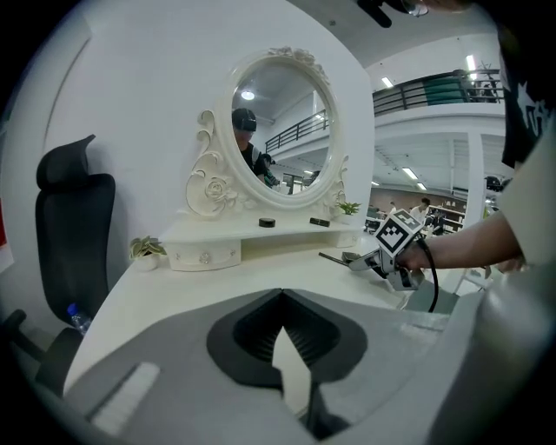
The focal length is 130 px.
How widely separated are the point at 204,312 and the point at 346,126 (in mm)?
783

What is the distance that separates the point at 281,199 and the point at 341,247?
12.60 inches

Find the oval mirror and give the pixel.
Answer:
(283, 122)

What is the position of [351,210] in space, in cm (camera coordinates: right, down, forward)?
(32.3, -6.2, 54.3)

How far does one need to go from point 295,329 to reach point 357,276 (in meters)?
0.317

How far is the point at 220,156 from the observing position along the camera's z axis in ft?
1.075

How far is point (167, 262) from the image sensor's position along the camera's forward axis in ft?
0.858

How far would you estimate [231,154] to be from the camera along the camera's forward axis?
335mm

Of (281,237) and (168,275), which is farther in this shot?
(281,237)

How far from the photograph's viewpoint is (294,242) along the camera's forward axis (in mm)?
525

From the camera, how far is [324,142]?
3.374 metres

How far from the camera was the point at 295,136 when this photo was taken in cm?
415.8

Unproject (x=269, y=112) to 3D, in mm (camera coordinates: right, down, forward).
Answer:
(-343, -4110, 3948)

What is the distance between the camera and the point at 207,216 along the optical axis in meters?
0.358

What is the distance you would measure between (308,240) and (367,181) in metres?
0.573

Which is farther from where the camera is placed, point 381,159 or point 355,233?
point 381,159

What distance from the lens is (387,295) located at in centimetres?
24.2

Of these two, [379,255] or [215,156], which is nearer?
[379,255]
